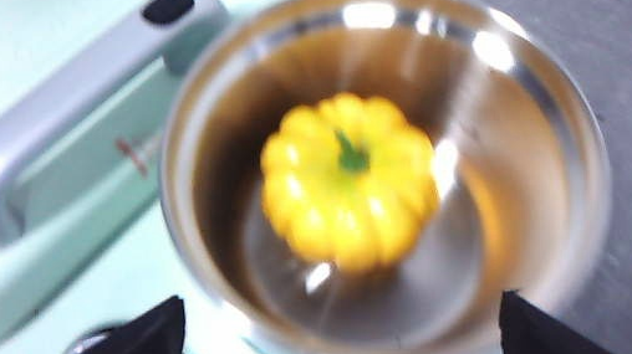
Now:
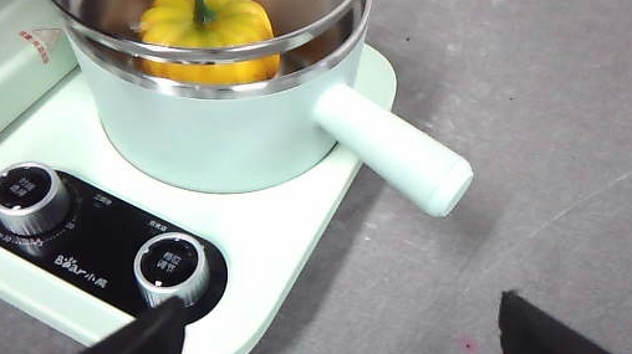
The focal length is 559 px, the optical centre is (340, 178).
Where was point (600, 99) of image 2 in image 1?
out of view
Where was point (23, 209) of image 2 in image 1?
out of view
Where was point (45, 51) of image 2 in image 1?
[144, 164]
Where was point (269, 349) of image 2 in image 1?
out of view
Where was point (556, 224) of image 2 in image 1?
out of view
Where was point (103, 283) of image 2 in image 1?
out of view
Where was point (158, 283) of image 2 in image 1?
out of view
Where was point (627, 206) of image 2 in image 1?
out of view
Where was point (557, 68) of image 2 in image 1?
out of view
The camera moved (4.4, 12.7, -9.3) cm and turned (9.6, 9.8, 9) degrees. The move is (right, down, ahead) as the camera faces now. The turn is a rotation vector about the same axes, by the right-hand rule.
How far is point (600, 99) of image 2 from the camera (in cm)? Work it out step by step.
Same point in image 1: out of view, so can't triangulate
Depth by eye: about 47.5 cm
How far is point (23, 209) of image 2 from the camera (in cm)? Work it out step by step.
Same point in image 1: out of view, so can't triangulate
Depth by eye: about 27.3 cm
